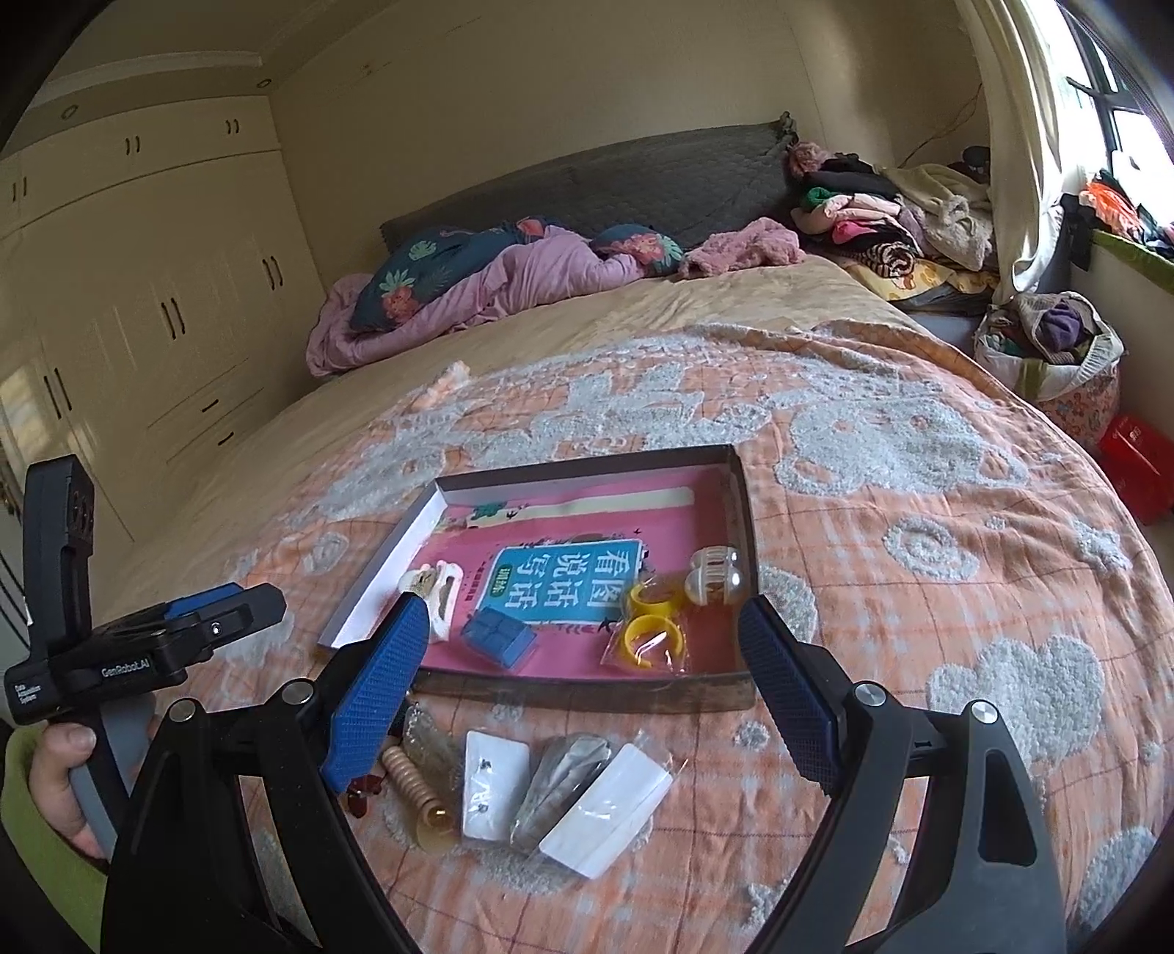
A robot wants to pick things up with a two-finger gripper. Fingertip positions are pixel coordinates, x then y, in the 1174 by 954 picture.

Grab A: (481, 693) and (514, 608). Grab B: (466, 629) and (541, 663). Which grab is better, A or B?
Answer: B

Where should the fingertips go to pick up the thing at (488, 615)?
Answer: [[478, 674], [522, 619]]

